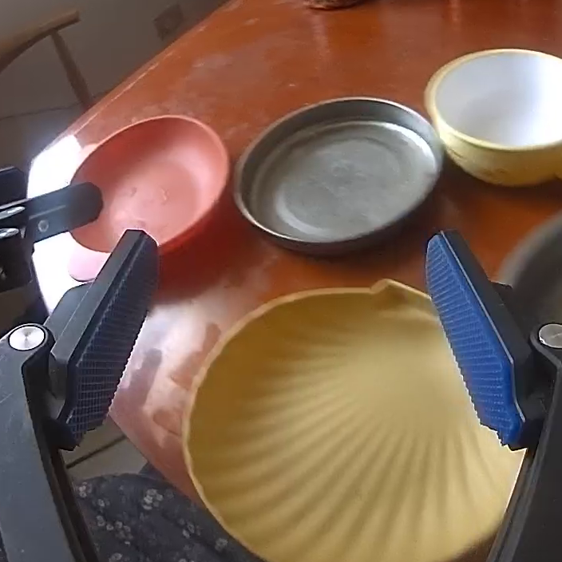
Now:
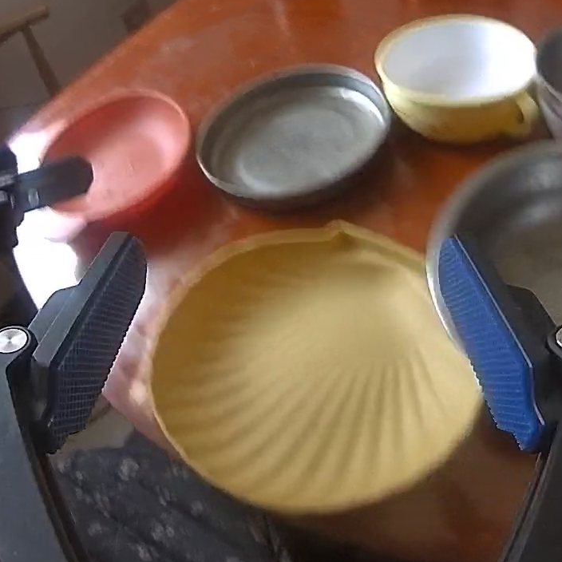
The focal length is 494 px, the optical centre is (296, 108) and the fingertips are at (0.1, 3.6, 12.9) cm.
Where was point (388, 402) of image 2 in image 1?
[433, 471]
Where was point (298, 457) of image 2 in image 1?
[339, 525]
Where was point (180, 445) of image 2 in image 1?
[218, 512]
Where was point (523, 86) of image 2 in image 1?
out of view
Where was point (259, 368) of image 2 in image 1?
[301, 430]
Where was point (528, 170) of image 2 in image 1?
out of view
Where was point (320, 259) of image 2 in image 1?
[367, 313]
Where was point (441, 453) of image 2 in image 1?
[488, 527]
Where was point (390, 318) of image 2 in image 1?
[439, 381]
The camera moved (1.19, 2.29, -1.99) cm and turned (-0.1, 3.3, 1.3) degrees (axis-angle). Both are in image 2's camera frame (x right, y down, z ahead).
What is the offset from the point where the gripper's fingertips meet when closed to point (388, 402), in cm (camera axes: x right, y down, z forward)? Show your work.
Same point in image 1: (433, 471)
Lens distortion: too large to triangulate
Depth by eye ≈ 18.8 cm
Right of the camera ≈ 4.1 cm
Down from the camera ≈ 13.0 cm
From the fingertips = (right, down, depth) - fingertips = (4.1, 13.0, 18.8) - (0.1, 3.6, 12.9) = (4.0, 9.4, 5.9) cm
Is that point where the fingertips would close? no
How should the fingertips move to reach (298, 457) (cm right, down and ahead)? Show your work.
Same point in image 1: (339, 525)
Lens distortion: too large to triangulate
Depth by eye ≈ 16.9 cm
Right of the camera ≈ 0.1 cm
Down from the camera ≈ 14.6 cm
From the fingertips = (right, down, depth) - fingertips = (0.1, 14.6, 16.9) - (0.1, 3.6, 12.9) = (0.0, 11.0, 4.0) cm
Is that point where the fingertips would close? no
